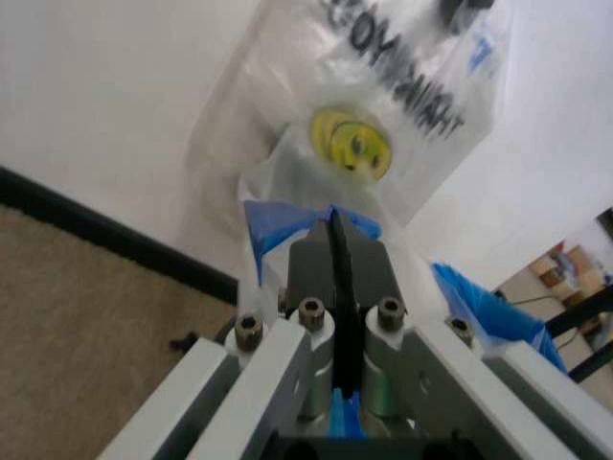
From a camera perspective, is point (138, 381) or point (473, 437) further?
point (138, 381)

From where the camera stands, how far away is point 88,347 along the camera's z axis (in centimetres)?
42.6

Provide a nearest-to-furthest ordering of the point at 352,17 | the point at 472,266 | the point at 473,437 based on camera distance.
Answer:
the point at 473,437
the point at 352,17
the point at 472,266

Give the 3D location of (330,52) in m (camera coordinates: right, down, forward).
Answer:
(0.029, -0.145, 0.334)

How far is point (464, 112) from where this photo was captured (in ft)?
1.350

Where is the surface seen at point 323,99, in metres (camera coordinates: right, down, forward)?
(0.022, -0.115, 0.358)

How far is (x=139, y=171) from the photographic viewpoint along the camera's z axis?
16.90 inches

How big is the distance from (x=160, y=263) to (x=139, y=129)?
0.634 ft

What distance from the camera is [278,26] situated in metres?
0.327

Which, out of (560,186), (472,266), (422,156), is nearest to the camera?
(422,156)

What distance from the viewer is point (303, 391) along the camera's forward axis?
0.080 metres

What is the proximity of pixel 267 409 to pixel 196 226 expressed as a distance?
46.4 cm

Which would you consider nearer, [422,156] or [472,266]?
[422,156]

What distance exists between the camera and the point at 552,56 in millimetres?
399

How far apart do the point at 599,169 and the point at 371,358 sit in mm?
653

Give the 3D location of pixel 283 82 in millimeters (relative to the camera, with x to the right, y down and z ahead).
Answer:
(-22, -125, 349)

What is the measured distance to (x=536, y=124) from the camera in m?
0.456

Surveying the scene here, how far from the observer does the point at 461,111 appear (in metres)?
0.409

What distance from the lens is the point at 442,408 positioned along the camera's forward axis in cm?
6.8

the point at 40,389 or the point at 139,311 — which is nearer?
the point at 40,389

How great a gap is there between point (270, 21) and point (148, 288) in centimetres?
37.8

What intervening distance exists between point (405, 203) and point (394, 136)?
0.108 metres

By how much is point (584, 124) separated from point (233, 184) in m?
0.523
